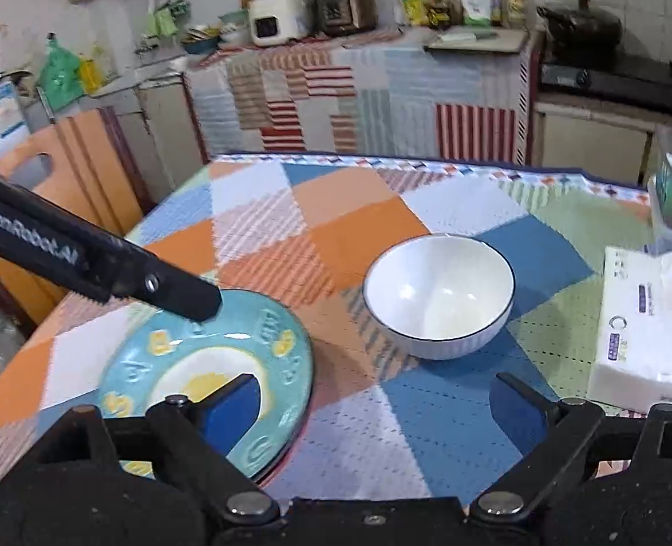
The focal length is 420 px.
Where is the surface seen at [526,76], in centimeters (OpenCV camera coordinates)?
(52.0, -55.4, 101.7)

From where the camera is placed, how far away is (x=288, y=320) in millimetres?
340

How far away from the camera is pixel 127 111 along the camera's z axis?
1905mm

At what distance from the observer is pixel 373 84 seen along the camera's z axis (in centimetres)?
126.7

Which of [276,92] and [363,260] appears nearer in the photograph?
[363,260]

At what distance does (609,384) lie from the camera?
0.252 metres

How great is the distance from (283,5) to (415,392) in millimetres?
1569

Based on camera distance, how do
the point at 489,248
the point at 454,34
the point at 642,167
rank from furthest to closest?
the point at 454,34 > the point at 642,167 > the point at 489,248

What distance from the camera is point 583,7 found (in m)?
0.996

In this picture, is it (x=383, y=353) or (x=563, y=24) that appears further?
(x=563, y=24)

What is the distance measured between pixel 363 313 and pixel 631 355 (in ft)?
0.779

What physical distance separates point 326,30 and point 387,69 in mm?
409

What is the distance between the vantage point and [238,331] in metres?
0.367

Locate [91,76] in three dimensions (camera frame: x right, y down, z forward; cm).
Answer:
(-145.2, -114.7, 201.7)

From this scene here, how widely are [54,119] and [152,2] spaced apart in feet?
2.784

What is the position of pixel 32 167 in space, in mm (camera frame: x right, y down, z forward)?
(-563, -194, 625)

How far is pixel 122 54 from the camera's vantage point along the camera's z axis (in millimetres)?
2122

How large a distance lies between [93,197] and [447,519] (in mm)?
849

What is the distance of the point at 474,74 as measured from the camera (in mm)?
1088

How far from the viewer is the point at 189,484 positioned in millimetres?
64

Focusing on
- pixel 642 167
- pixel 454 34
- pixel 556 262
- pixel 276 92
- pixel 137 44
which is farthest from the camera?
pixel 137 44

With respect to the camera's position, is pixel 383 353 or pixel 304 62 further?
pixel 304 62

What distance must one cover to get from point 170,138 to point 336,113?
917 millimetres
